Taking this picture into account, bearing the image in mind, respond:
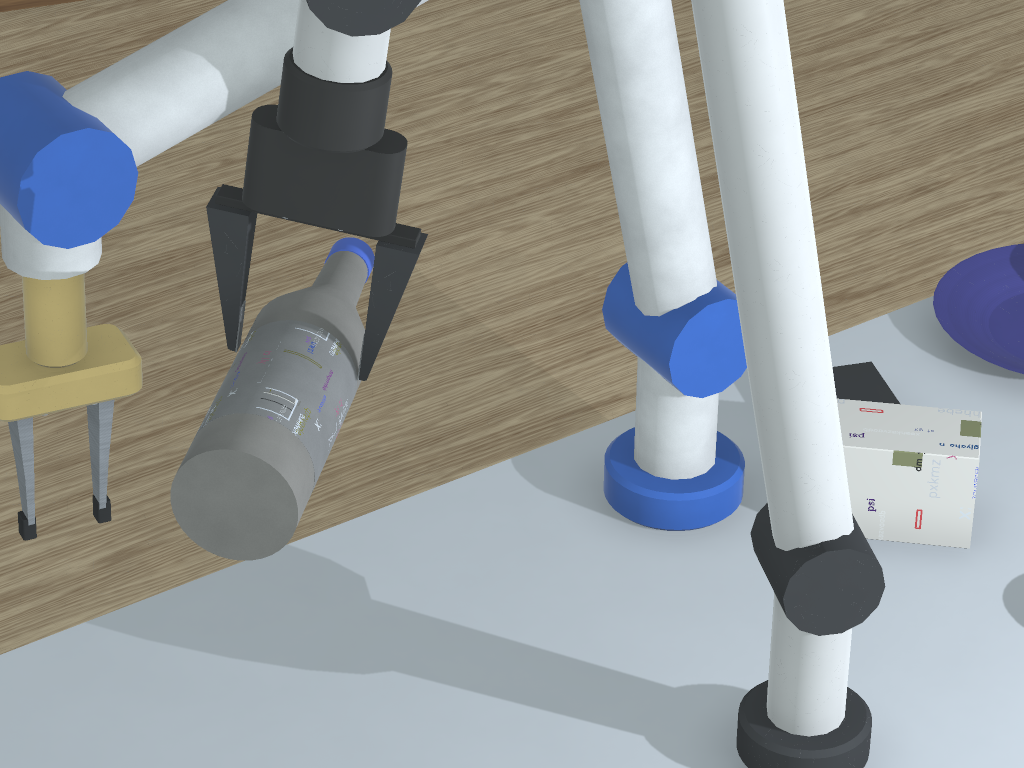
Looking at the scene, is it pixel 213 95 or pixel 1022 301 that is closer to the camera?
pixel 213 95

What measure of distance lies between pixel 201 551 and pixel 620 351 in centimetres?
64.6

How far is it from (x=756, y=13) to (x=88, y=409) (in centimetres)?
55.9

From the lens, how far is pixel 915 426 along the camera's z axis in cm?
242.4

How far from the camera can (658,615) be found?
92.85 inches

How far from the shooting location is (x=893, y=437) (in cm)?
241.1

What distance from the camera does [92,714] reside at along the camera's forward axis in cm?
225.4

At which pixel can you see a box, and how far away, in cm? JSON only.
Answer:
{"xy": [911, 471], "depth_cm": 240.3}

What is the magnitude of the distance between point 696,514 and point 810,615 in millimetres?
333

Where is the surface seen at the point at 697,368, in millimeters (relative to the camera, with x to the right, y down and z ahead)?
(137, -11, 2374)

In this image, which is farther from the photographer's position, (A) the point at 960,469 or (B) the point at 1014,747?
(A) the point at 960,469

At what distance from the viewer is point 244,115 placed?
175.86 inches

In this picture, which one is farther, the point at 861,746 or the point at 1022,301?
the point at 1022,301

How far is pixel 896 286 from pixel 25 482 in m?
2.133

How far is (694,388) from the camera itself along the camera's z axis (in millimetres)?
2383

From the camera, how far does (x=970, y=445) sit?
240.3 cm

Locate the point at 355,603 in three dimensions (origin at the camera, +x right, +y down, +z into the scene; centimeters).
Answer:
(-11.6, 16.2, 236.7)

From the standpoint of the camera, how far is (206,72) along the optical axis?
2.029m
